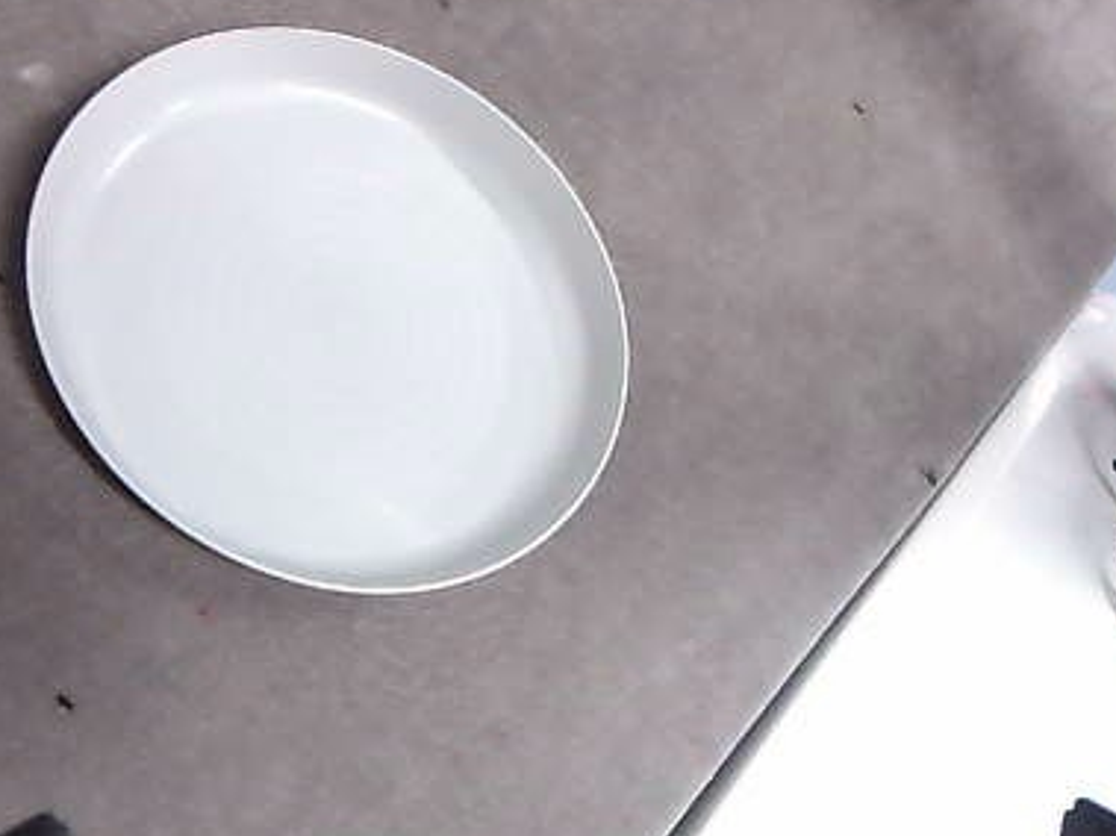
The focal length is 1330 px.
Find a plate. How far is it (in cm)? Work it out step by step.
Location: (328, 313)
Edges: (58, 148), (598, 473)
Size in the image = √((598 - 58)² + (473 - 148)²) = 630 px
Physical size ≈ 18.8 cm
Distance from the camera = focal length · physical size / size in the image = 1330 · 18.8 / 630 = 39.7 cm
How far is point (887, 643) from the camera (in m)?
0.483
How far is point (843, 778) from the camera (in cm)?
45.6
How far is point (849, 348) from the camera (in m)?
0.517
